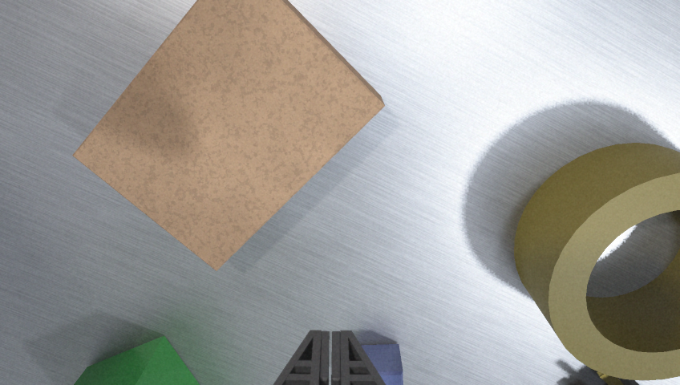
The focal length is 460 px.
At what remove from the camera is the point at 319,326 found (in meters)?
0.281

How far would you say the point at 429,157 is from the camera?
0.797 feet

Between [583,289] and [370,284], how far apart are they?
111 millimetres

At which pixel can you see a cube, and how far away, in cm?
(386, 362), 26.9 cm

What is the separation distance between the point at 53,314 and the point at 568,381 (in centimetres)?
32.3

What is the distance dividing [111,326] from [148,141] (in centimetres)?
13.9

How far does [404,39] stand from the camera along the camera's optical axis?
0.223m

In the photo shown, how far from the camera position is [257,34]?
0.193 metres

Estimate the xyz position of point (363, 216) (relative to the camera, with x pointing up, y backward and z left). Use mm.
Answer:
(-14, -255, -13)

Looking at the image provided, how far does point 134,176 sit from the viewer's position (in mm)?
216

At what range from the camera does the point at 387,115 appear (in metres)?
0.236

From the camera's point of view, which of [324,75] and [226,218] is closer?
[324,75]

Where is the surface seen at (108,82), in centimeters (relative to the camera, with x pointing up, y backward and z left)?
(5.6, -23.2, 11.6)

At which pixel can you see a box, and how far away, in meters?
(228, 122), 0.206 meters

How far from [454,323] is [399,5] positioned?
18.3 centimetres

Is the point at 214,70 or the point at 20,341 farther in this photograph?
the point at 20,341

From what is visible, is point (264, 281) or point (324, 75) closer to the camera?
point (324, 75)

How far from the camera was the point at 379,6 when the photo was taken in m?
0.218

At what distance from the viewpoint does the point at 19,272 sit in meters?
0.272
